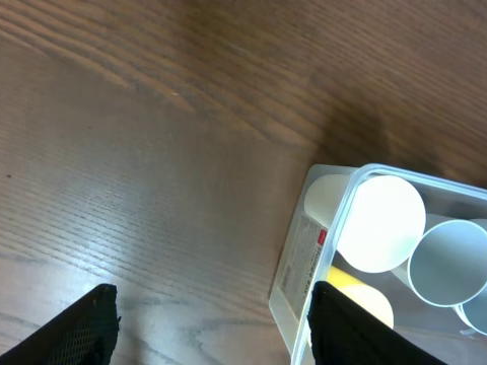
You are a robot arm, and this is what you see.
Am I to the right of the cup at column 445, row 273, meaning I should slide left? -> nope
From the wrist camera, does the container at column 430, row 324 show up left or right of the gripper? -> right
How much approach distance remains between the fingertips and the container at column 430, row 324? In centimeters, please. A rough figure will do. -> 21 cm
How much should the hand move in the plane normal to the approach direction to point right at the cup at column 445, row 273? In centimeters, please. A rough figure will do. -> right: 22 cm; down: 13 cm
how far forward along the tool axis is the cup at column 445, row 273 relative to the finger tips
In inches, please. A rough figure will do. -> 6 in
